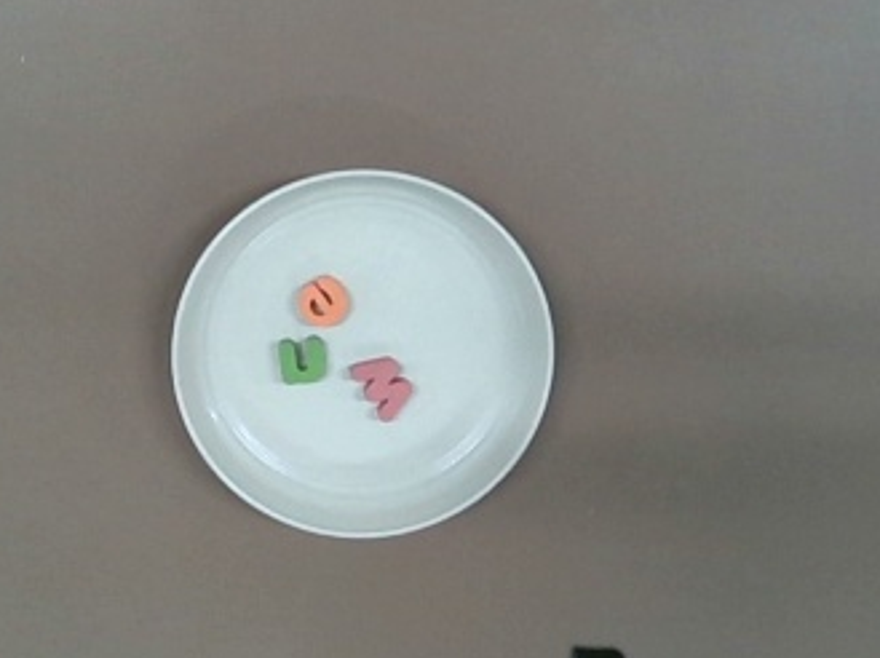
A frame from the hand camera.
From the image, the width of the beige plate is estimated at 20.0 cm.
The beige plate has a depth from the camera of 56.7 cm.
